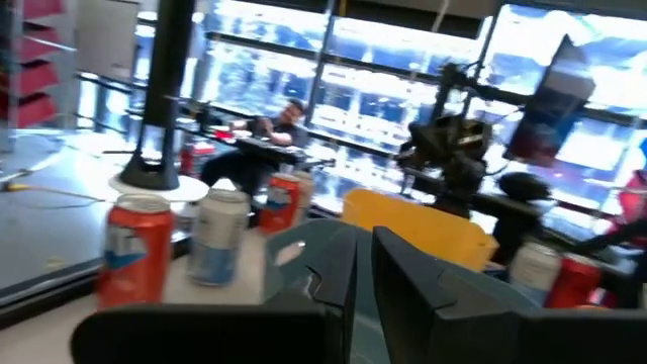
farther-by the spot at pixel x=199, y=122 vs the spot at pixel x=537, y=218 - 1.63 m.
the spot at pixel x=55, y=56 distance from lens - 3.36 m.
the spot at pixel x=351, y=166 observed depth - 3.48 m.
more distant: the spot at pixel x=280, y=151 or the spot at pixel x=196, y=115 - The spot at pixel x=196, y=115.
